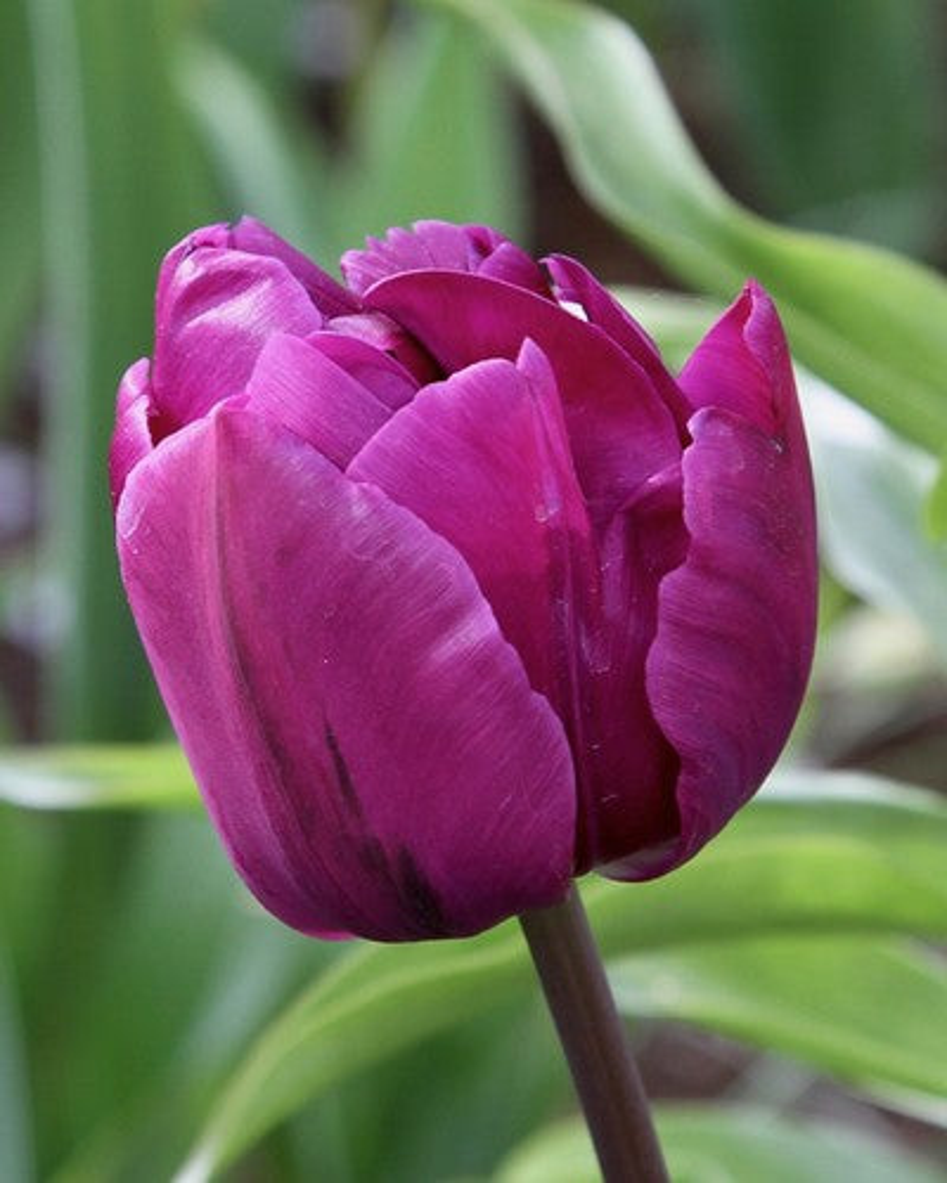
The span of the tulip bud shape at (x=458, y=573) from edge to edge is 0.07 meters.
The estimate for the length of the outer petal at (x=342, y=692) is 0.05 meters.
